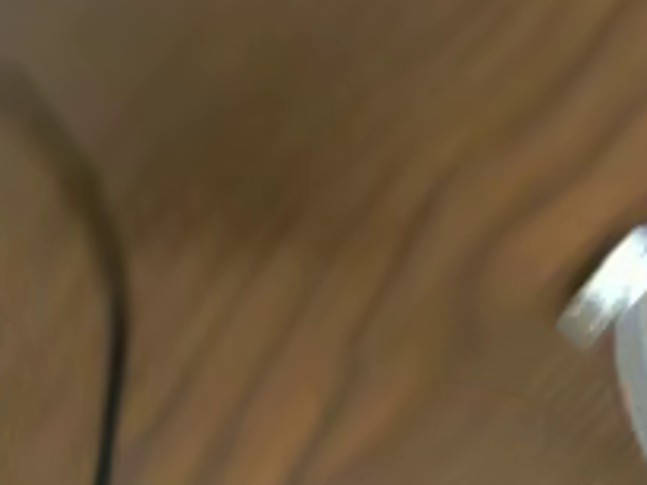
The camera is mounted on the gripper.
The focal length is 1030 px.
The distance between the lens and the surface at column 287, row 23 is 342 millimetres.
The surface at column 106, row 372 has a depth from the camera of 309 millimetres.
Relative to the camera, the surface at column 299, row 160 sits at a depth of 326 millimetres.
In the real scene, the surface at column 287, row 23 and the surface at column 299, row 160 are separated by 48 millimetres, point to point.
Measured from the camera, the surface at column 147, row 147 is 333 millimetres away.
